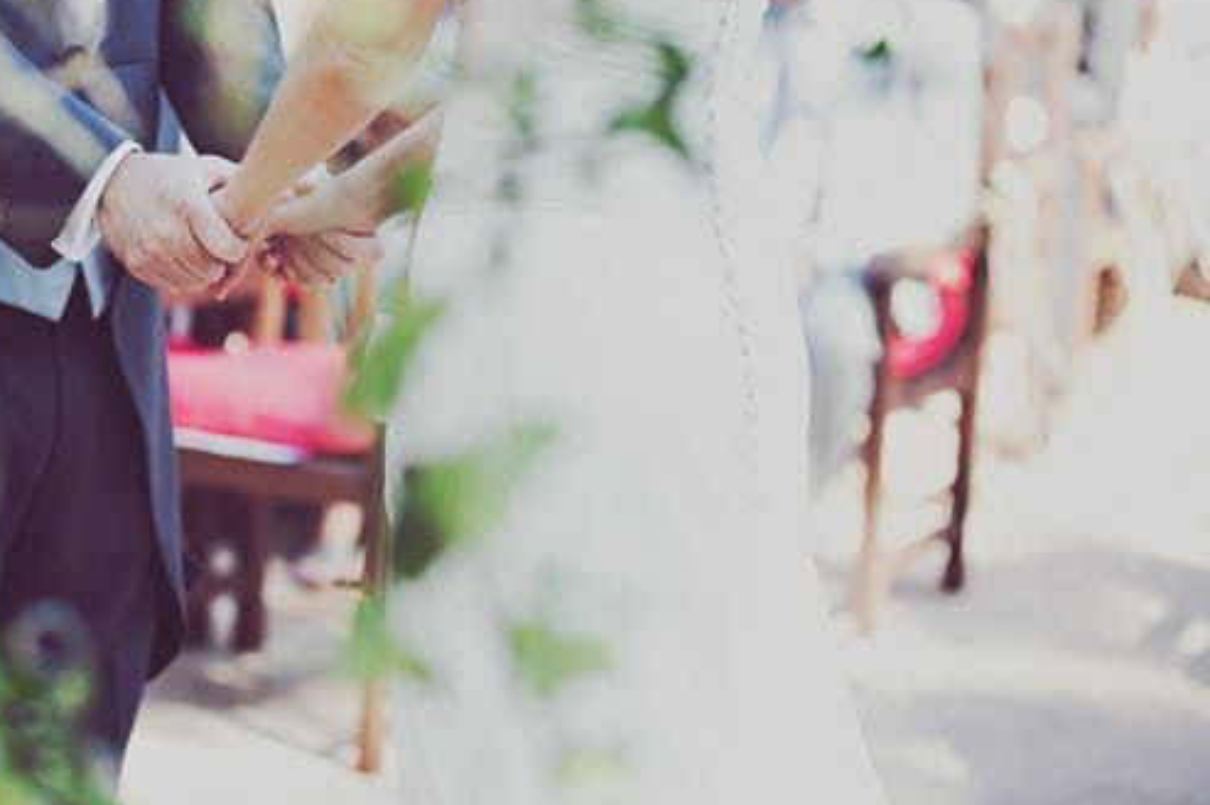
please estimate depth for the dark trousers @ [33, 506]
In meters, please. 3.20
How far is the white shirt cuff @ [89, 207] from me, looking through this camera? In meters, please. 3.03
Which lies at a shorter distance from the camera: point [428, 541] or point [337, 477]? point [428, 541]
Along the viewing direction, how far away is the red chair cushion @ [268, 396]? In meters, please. 4.36
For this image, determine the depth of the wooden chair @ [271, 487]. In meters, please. 4.32
